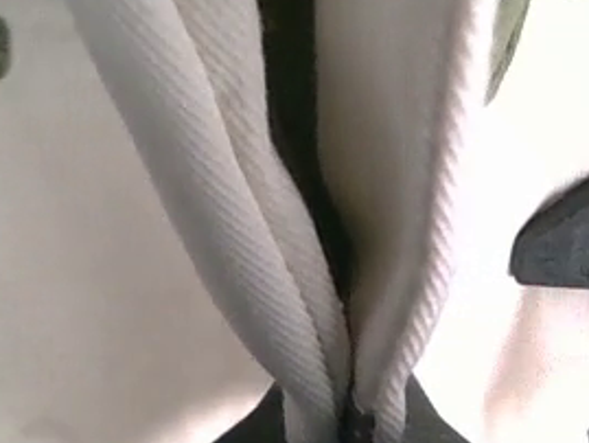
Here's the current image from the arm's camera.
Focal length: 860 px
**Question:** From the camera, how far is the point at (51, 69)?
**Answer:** It's roughly 0.263 m from the lens.

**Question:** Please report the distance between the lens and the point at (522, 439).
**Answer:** I'd say 0.191 m.

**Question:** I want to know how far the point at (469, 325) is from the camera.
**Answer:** 0.177 m or so.

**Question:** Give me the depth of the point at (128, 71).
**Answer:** Depth: 0.078 m.

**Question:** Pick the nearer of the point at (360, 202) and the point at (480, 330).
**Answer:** The point at (360, 202) is closer.

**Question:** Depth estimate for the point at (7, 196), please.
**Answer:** Depth: 0.261 m.

